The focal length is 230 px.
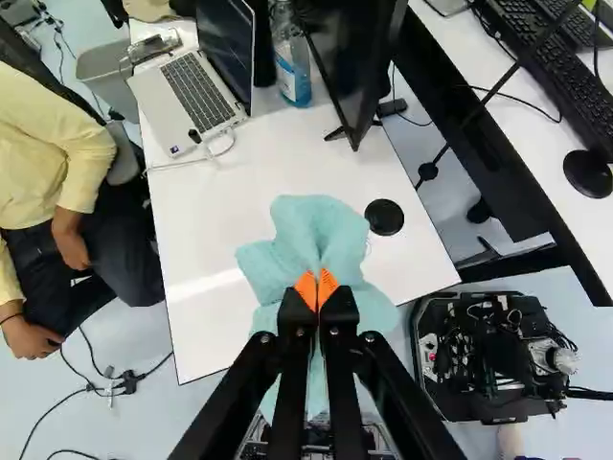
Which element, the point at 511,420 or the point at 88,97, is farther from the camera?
the point at 88,97

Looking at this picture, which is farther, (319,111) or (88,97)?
(88,97)

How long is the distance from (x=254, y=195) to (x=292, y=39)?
34.2 cm

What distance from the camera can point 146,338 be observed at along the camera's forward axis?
3.894ft

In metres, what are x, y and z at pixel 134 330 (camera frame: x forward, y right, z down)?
(1.197, -0.951, 0.485)

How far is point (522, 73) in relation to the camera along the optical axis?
0.421 metres

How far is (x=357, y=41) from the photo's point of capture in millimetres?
357

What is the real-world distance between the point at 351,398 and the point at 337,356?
2.1 cm

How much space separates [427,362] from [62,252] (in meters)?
1.391

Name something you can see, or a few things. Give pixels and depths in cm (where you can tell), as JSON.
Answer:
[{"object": "white cable", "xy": [196, 161]}, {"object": "screen", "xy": [356, 62], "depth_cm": 38.2}, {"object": "towel", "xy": [320, 224]}, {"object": "black disc", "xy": [384, 218], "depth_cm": 52.0}, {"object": "bottle", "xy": [294, 73], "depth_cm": 51.9}, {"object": "laptop", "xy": [198, 90], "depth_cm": 61.3}]

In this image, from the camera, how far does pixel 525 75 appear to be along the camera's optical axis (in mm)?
420

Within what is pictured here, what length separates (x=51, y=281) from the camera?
72.2cm

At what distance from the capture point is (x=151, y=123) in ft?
1.932

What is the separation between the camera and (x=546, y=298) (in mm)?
1194

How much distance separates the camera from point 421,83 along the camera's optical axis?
574mm

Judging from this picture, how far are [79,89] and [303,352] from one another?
8.542ft

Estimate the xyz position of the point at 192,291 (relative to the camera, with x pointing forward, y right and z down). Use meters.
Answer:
(0.481, -0.256, 0.112)

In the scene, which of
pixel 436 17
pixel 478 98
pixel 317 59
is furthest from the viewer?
pixel 317 59
